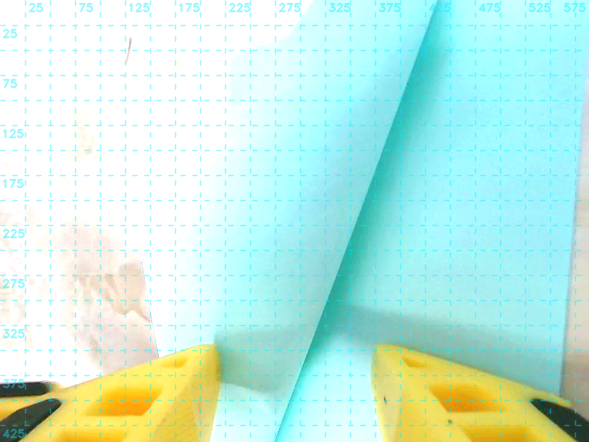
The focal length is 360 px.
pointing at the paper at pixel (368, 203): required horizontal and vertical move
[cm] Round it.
2 to the right / 4 up
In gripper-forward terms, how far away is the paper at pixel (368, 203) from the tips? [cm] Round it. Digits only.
2
